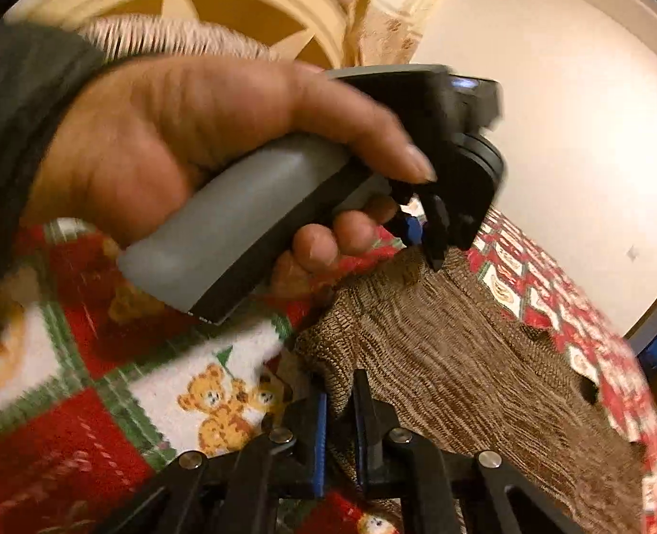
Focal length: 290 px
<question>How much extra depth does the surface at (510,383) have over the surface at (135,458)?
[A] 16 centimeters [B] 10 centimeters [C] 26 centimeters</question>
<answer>B</answer>
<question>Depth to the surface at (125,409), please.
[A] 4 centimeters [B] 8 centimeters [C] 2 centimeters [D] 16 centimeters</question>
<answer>B</answer>
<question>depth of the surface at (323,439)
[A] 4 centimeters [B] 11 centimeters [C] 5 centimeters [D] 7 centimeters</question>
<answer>D</answer>
